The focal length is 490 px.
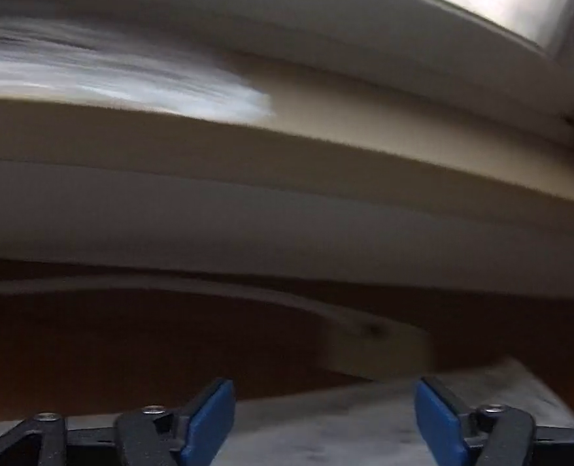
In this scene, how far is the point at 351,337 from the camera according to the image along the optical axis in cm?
26.9

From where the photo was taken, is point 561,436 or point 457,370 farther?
point 457,370

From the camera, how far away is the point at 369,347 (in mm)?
266

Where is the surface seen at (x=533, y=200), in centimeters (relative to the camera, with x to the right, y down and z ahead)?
(14.0, -2.1, 26.0)

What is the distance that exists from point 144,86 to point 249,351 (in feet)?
0.436

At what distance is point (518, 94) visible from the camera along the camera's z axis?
37.1 centimetres

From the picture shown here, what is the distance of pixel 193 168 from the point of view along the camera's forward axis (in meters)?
0.195

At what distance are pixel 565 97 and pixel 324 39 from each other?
9.13 inches

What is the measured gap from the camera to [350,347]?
0.263 metres

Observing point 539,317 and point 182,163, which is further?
point 539,317

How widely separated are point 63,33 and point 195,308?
156 mm

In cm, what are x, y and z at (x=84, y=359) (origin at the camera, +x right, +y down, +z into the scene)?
(-9.1, 5.4, 20.5)

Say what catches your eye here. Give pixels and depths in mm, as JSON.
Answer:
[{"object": "garment", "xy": [329, 449], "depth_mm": 189}]

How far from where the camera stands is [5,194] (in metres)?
0.218

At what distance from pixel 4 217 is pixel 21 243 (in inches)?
0.69

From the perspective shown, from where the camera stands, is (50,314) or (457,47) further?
(457,47)

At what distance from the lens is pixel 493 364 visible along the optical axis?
0.945 ft

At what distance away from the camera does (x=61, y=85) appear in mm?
172
